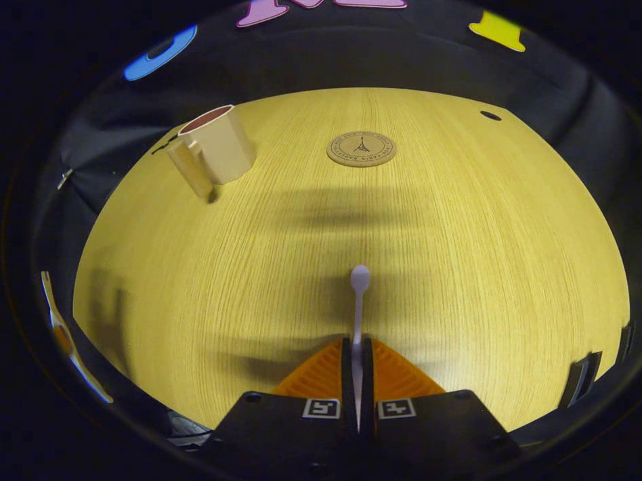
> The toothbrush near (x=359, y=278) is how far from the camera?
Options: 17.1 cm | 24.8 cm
17.1 cm
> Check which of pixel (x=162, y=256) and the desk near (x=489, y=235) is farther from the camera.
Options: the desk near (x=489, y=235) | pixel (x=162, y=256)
pixel (x=162, y=256)
